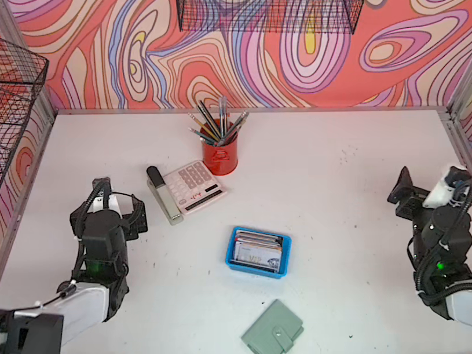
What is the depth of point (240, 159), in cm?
112.9
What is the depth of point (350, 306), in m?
0.874
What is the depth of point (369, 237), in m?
0.982
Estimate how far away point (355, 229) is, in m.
1.000
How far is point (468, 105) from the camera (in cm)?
124.5
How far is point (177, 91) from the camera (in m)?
1.236
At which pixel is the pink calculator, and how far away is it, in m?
(192, 187), 1.040 m
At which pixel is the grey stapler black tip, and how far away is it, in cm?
(152, 171), 103.7 cm
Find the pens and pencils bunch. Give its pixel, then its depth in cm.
(223, 131), 106.5 cm
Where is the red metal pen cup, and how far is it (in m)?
(220, 160), 1.052 m
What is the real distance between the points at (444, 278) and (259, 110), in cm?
73.8
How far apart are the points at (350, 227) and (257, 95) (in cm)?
47.8
